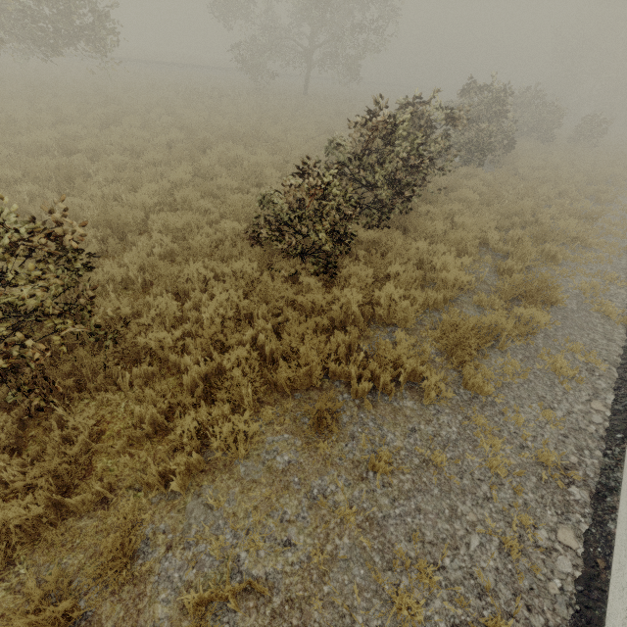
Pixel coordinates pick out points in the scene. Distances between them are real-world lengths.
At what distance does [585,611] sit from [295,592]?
2.57 m

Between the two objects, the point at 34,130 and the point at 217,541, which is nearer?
the point at 217,541

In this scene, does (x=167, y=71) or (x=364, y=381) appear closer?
(x=364, y=381)

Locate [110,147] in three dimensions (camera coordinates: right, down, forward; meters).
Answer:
(-6.81, -5.56, 10.50)

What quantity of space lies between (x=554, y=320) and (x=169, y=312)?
7075mm

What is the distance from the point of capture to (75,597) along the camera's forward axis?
254 centimetres

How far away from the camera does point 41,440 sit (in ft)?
11.4

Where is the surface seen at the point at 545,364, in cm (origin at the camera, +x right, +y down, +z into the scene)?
(390, 87, 528)

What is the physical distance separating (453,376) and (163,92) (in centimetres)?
2447

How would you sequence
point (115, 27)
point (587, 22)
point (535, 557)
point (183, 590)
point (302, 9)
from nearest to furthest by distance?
point (183, 590) → point (535, 557) → point (115, 27) → point (302, 9) → point (587, 22)

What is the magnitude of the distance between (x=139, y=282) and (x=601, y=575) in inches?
280

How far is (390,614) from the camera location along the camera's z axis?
266cm

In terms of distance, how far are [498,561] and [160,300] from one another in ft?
16.9

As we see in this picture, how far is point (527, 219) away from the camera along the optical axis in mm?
10141

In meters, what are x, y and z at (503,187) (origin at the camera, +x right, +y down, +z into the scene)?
(7.91, -5.25, 13.08)

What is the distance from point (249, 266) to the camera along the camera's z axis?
573 cm

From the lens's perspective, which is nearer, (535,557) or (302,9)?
(535,557)

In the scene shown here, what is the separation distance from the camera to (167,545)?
9.37ft

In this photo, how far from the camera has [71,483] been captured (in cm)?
324

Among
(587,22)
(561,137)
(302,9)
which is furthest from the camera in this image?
(587,22)

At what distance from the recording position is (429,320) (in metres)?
5.84

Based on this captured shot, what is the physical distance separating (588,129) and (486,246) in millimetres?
26433
